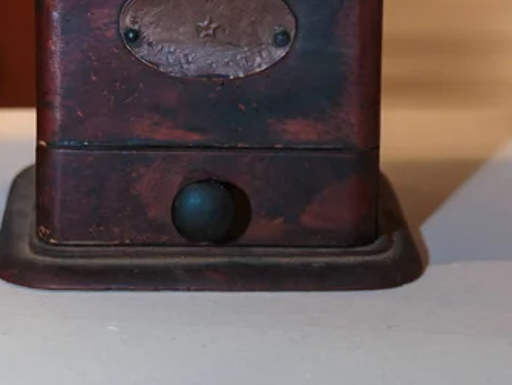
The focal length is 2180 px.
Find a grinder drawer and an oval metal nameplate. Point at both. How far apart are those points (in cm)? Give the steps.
Grinder drawer: at (206, 198), depth ≈ 67.8 cm
Oval metal nameplate: at (207, 26), depth ≈ 67.1 cm
Gap in the image plane ≈ 5.4 cm
Depth gap = 67.8 − 67.1 = 0.7 cm
Total distance = √(gap in the image plane² + depth gap²) = √(5.4² + 0.7²) = 5.4 cm
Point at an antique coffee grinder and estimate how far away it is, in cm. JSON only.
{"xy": [190, 28], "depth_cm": 67.2}
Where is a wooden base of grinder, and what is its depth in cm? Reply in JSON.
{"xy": [201, 259], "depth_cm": 68.6}
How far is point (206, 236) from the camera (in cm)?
68.4
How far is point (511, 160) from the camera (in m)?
0.811
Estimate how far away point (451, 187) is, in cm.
77.9
